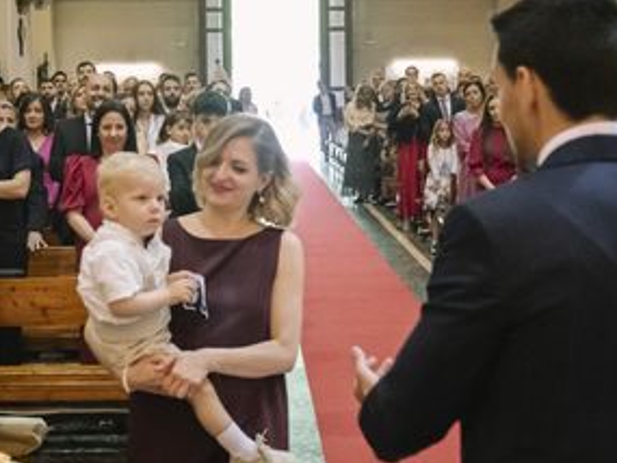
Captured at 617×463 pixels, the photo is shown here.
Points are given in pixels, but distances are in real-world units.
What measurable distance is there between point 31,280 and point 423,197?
7.56 m

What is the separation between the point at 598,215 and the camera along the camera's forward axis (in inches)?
71.0

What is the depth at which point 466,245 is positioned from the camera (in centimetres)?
179

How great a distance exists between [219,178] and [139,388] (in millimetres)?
515

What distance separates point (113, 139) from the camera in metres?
6.55

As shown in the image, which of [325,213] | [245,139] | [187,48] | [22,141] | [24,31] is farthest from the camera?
[187,48]

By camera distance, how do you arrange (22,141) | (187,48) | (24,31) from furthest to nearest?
(187,48), (24,31), (22,141)

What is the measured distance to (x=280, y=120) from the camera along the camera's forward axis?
2671 cm

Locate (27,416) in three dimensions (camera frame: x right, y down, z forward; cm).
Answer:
(-130, 86, 589)

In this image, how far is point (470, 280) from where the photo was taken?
179 centimetres

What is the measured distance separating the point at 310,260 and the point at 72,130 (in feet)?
13.1

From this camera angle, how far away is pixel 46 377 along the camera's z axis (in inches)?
220

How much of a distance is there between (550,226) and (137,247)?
4.92ft

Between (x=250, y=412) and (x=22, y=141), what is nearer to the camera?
(x=250, y=412)

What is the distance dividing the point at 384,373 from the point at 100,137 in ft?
16.3

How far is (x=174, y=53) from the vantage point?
2527 cm

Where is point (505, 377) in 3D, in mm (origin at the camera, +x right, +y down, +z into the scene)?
(280, 208, 1843)

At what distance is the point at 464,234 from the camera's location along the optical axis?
180 cm

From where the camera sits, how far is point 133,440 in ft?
9.89

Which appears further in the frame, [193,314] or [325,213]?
[325,213]

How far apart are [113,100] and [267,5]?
18.9 m

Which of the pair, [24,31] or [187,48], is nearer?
[24,31]

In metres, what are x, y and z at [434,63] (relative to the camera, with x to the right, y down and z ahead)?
(2.49, -3.33, 25.48)
